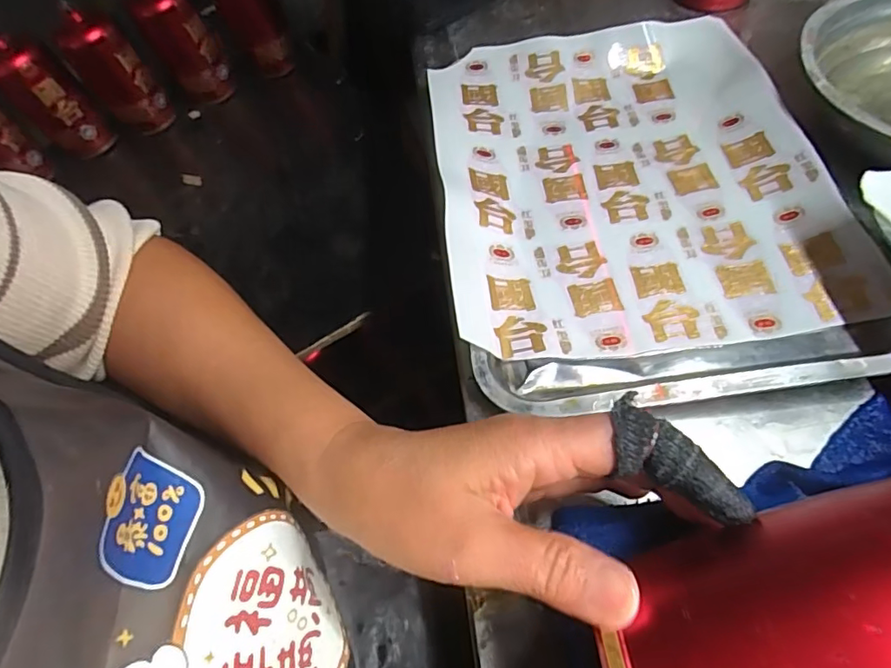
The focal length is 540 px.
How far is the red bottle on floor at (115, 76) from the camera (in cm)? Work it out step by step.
Edge pixels: (60, 2), (162, 131)
True size: about 23.3 cm
Size in the image = sqrt((162 - 60)^2 + (131 - 2)^2) = 164 px
Distance = focal length * true size / size in the image = 540 * 23.3 / 164 = 76.7 cm
